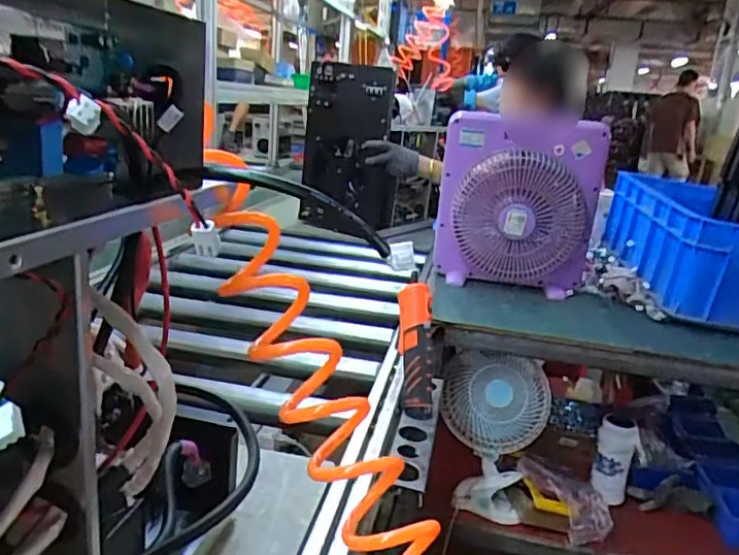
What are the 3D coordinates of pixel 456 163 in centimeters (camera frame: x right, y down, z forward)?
(17.0, -22.3, 118.3)

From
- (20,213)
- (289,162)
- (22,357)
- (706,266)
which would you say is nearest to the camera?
(22,357)

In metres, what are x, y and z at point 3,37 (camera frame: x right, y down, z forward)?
(-0.175, -0.115, 0.287)

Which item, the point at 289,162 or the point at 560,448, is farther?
the point at 289,162

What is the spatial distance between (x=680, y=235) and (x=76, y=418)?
3.625 ft

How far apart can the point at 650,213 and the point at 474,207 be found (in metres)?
0.42

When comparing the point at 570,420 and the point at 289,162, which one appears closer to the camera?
the point at 570,420

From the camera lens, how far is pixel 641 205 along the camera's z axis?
1371 millimetres

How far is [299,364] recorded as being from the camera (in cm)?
96.4

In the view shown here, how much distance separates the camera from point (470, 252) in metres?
1.25

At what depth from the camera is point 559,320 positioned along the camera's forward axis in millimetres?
1117

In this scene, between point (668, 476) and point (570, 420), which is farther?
point (570, 420)

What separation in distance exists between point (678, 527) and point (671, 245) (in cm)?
55.0

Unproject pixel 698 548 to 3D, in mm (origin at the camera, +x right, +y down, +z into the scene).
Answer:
(610, 502, 1125)

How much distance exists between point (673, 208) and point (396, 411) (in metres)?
0.73

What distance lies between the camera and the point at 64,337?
320mm

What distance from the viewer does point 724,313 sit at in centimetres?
109.1

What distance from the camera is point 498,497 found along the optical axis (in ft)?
3.91

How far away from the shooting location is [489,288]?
1.25 metres

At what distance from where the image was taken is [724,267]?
1049 millimetres

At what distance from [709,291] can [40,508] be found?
1.09m

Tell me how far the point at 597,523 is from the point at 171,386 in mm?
1005

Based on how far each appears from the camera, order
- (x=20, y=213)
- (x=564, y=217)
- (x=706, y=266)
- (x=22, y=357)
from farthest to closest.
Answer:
(x=564, y=217), (x=706, y=266), (x=20, y=213), (x=22, y=357)
